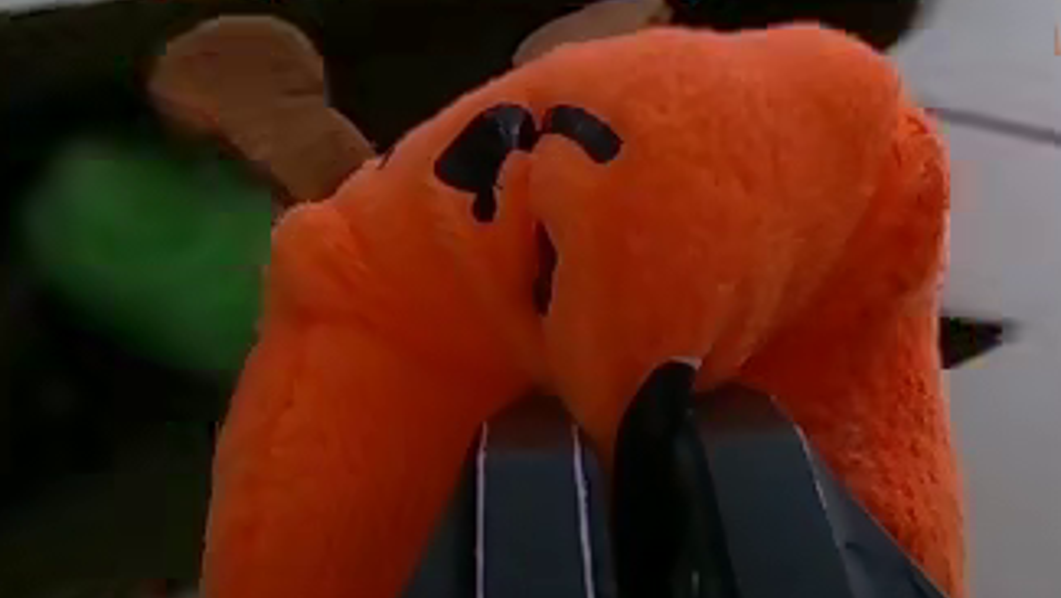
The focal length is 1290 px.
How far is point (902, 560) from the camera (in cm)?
7.2
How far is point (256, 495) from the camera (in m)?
0.104
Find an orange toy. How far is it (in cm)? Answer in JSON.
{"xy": [667, 194], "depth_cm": 9.3}
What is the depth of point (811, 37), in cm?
10.8
